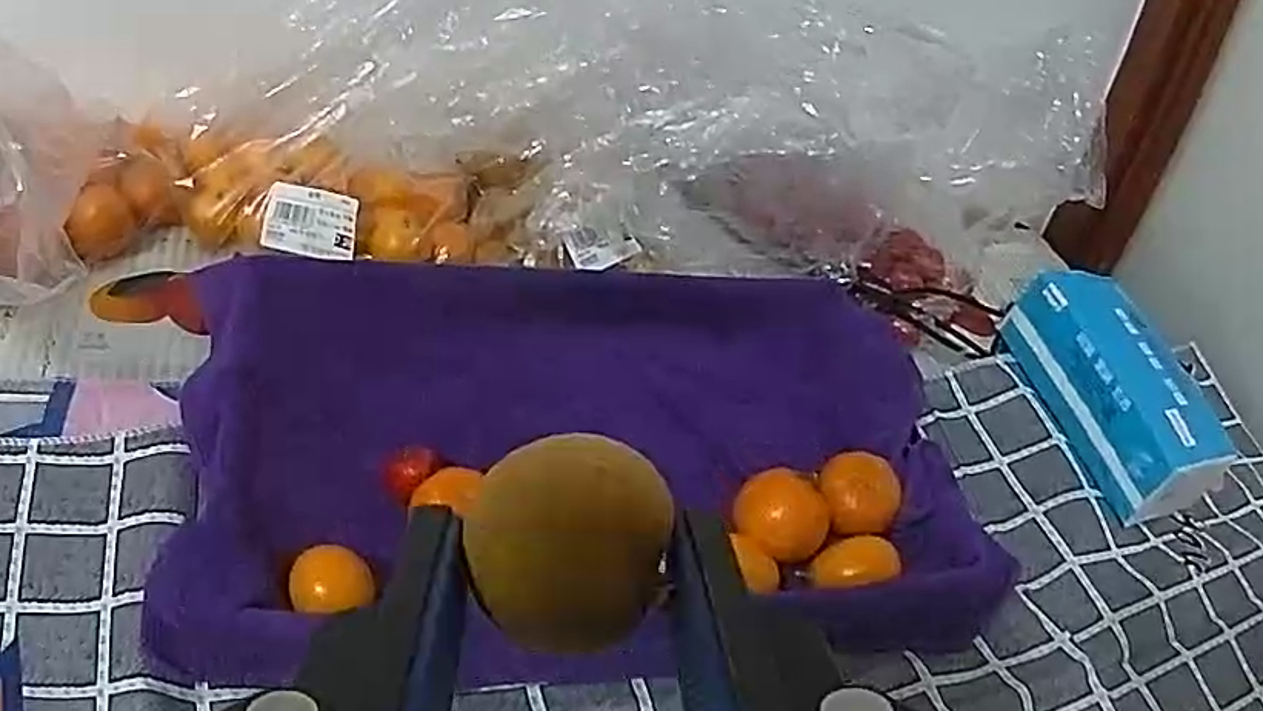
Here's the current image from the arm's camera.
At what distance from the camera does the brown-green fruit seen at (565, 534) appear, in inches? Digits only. 4.3
